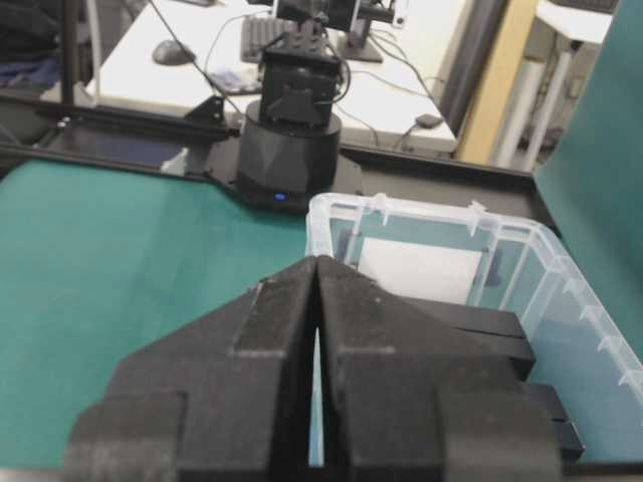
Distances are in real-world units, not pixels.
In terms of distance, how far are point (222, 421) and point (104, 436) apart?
0.046 feet

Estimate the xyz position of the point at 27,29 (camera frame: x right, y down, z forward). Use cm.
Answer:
(-68.7, -52.8, 154.9)

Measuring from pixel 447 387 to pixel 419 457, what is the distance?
0.01 metres

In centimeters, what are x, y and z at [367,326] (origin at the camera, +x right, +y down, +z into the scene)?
(0.8, 1.2, 10.6)

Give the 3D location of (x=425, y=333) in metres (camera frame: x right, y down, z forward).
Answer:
(0.017, 0.013, 0.102)

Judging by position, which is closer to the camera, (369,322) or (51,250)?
(369,322)

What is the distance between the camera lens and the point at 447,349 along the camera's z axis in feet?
0.31

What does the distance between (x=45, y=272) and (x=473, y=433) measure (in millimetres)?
544

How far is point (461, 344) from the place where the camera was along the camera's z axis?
97mm

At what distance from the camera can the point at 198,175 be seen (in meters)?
0.75

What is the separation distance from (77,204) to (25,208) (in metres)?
0.05

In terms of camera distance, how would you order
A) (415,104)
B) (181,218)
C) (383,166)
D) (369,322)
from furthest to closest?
(415,104) > (383,166) > (181,218) > (369,322)

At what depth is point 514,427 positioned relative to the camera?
0.256 feet

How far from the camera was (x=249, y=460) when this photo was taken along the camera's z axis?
0.08 metres

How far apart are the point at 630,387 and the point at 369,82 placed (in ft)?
3.77

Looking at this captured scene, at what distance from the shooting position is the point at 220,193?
0.74 metres

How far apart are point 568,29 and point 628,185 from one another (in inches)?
60.13

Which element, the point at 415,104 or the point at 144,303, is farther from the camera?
the point at 415,104

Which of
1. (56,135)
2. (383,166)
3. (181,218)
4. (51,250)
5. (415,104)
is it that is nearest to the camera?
(51,250)

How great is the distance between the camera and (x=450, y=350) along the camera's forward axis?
0.10 metres

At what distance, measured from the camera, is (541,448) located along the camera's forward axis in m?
0.08

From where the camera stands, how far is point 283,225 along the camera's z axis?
0.70 metres

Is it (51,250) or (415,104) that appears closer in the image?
(51,250)
